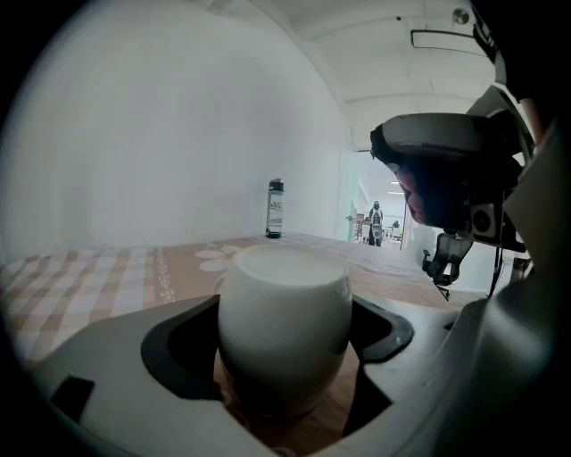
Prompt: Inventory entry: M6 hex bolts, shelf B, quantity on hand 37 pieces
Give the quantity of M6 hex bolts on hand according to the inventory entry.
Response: 37 pieces

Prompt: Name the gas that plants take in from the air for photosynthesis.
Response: Carbon dioxide

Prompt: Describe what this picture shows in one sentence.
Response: A gripper holds a rounded white object above a table with a checked and floral covering, with a dark-capped bottle near a white wall and a doorway in the background.

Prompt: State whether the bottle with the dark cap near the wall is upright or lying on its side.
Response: Upright

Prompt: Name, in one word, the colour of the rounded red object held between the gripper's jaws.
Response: White

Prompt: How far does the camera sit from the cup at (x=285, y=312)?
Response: 56 millimetres.

